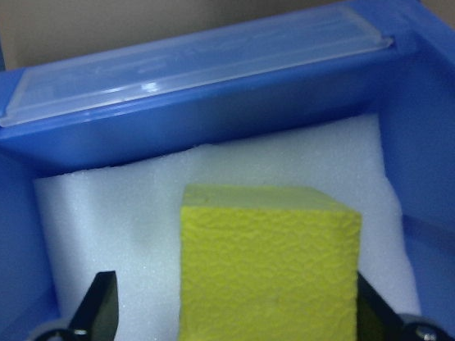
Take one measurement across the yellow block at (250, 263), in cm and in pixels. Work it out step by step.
Real size ≈ 5.7 cm
Edge pixels: (180, 262), (357, 265)
Size in the image = √((357 - 180)² + (265 - 262)²) = 177 px
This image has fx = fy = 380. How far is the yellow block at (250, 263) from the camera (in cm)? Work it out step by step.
Distance from the camera = focal length · real size / size in the image = 380 · 5.7 / 177 = 12.2 cm
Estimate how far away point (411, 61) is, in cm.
15.0
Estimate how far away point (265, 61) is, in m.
0.152
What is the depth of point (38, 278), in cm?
17.4
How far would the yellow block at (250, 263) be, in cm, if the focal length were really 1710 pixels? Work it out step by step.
Distance from the camera = focal length · real size / size in the image = 1710 · 5.7 / 177 = 55.1 cm
